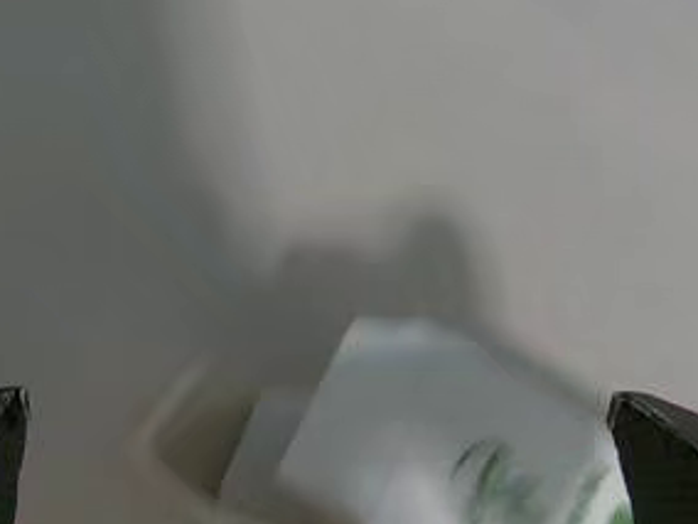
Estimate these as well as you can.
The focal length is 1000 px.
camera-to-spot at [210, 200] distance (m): 0.162
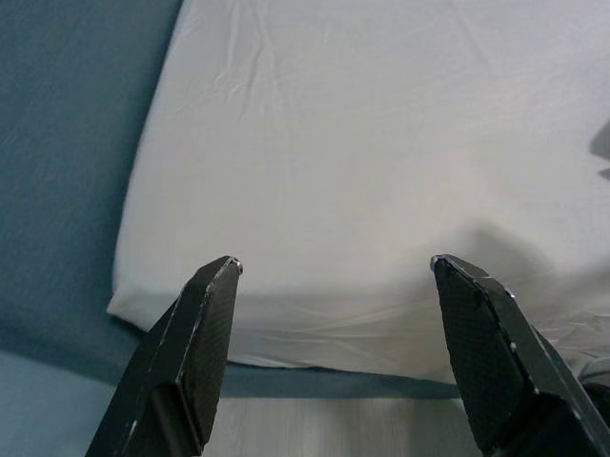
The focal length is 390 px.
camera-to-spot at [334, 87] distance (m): 0.457
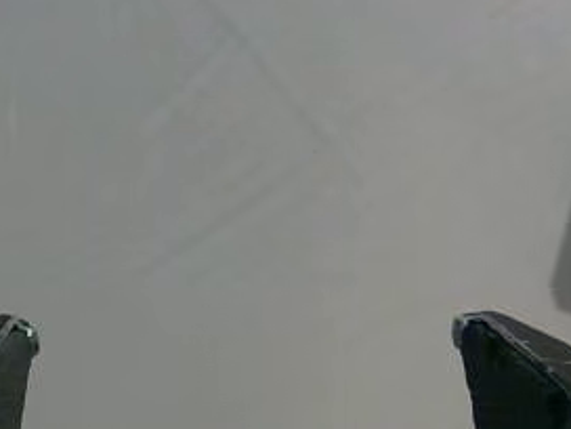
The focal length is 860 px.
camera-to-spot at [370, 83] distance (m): 0.571
